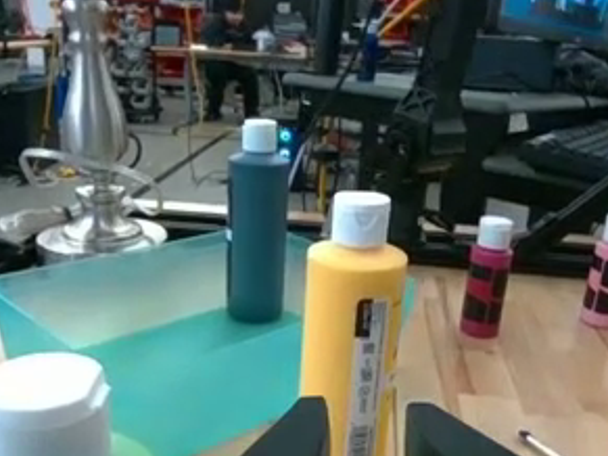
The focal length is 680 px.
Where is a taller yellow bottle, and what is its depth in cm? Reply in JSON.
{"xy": [354, 262], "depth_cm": 32.0}
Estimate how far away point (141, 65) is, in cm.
459.4
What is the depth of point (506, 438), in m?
0.441
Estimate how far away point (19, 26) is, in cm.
391.8
